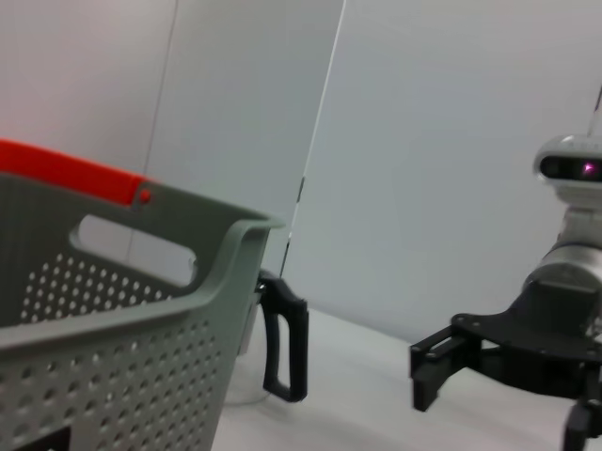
Operator: What's nearer the camera in this picture, the spot at pixel column 180, row 54 or the bin wall located at column 114, row 357? Answer in a sentence.
Robot: I'd say the bin wall located at column 114, row 357.
Operator: From where this photo was taken, how far away is the spot at pixel column 383, row 396? Tell me briefly.
Robot: About 631 millimeters from the camera.
Operator: Need depth of the spot at pixel column 301, row 315 from the camera. Answer in a sentence.
Robot: It's about 500 millimeters away.
Operator: Can you tell if the spot at pixel column 227, row 427 is closer to the camera than the spot at pixel column 504, row 269?
Robot: yes
Operator: I'd like to know which is nearer the camera: the spot at pixel column 512, row 407 or the spot at pixel column 197, row 292. Answer in a sentence.
Robot: The nearer one is the spot at pixel column 197, row 292.
